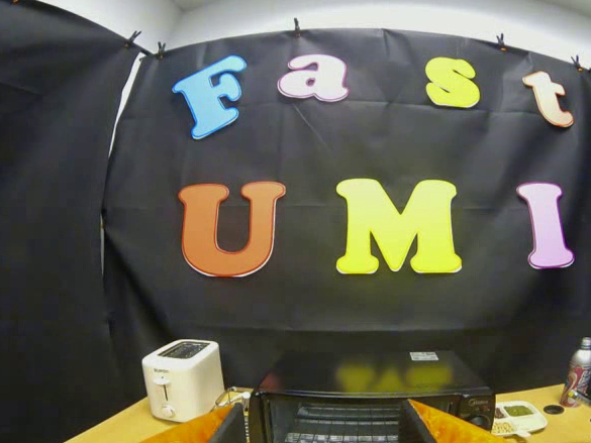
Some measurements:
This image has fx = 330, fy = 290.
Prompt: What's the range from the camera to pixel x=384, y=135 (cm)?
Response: 92.3 cm.

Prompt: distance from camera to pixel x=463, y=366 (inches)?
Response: 16.4 in.

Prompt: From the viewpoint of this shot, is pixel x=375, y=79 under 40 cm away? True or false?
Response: False.

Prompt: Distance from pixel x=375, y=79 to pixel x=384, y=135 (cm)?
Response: 26.2 cm.

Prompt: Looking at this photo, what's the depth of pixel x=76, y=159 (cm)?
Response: 81.0 cm.

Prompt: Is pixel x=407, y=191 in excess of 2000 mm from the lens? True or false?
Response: False.

